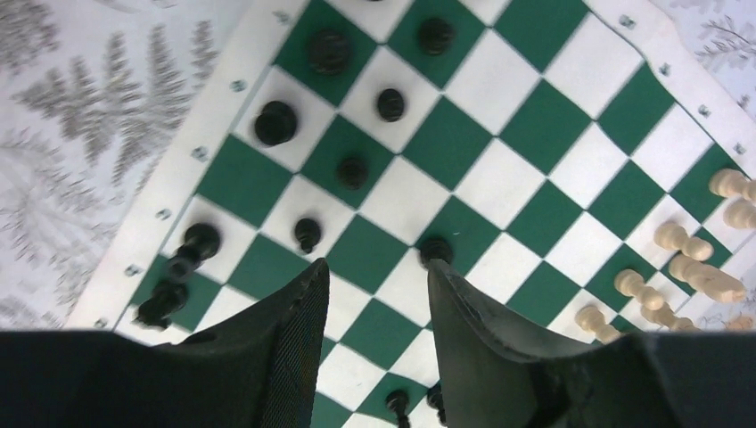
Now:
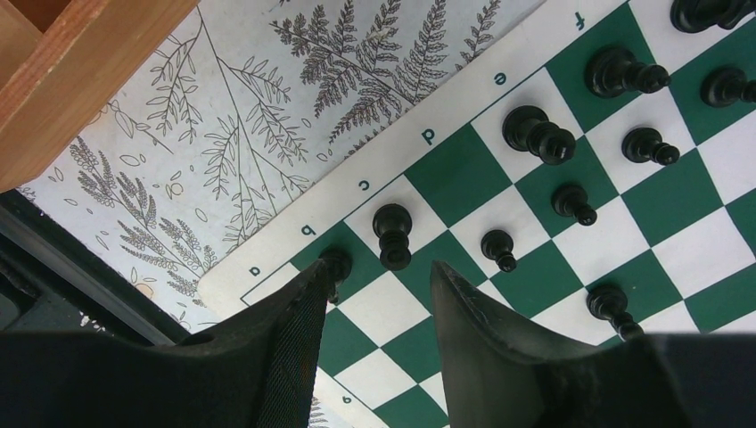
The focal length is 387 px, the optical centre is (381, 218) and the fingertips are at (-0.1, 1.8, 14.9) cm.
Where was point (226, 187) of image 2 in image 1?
[38, 255]
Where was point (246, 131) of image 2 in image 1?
[34, 199]
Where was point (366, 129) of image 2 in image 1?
[142, 165]
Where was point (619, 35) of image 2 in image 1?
[322, 20]
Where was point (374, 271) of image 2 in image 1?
[211, 289]
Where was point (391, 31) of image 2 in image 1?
[125, 74]
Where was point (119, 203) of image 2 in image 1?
out of view
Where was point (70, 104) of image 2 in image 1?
out of view
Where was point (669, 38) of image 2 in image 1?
[367, 11]
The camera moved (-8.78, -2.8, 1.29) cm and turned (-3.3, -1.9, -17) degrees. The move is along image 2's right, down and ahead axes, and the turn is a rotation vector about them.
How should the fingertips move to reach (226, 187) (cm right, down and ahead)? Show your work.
In image 1: (38, 255)
Lens distortion: small
With the camera's turn undone = (38, 255) rotated by (3.3, 1.9, 17) degrees = (66, 135)
Parallax in x = 66 - 226 = -160 px
Pixels from centre = 66 - 381 = -315 px
Depth = (focal length · move right - pixels from centre · move ahead) / parallax = (387 · (-8.78) - (-315) · 1.29) / (-160) = (-3397.86 - (-406.35)) / (-160) = -2991.51 / (-160) = 18.7 cm
Right of the camera = (x - centre x) · depth / focal length = (226 - 381) · 18.7 / 387 = -7.5 cm
Down from the camera = (y - centre y) · depth / focal length = (187 - 218) · 18.7 / 387 = -1.5 cm
Offset = (right, down, depth) - fingertips = (-7.5, -1.5, 18.7) - (-0.1, 1.8, 14.9) = (-7.4, -3.3, 3.8) cm
Between the fingers? no
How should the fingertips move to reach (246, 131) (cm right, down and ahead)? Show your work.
In image 1: (34, 199)
Lens distortion: small
With the camera's turn undone = (34, 199) rotated by (3.3, 1.9, 17) degrees = (76, 80)
Parallax in x = 76 - 246 = -170 px
Pixels from centre = 76 - 381 = -305 px
Depth = (focal length · move right - pixels from centre · move ahead) / parallax = (387 · (-8.78) - (-305) · 1.29) / (-170) = (-3397.86 - (-393.45)) / (-170) = -3004.41 / (-170) = 17.7 cm
Right of the camera = (x - centre x) · depth / focal length = (246 - 381) · 17.7 / 387 = -6.2 cm
Down from the camera = (y - centre y) · depth / focal length = (131 - 218) · 17.7 / 387 = -4.0 cm
Offset = (right, down, depth) - fingertips = (-6.2, -4.0, 17.7) - (-0.1, 1.8, 14.9) = (-6.1, -5.8, 2.8) cm
Between the fingers? no
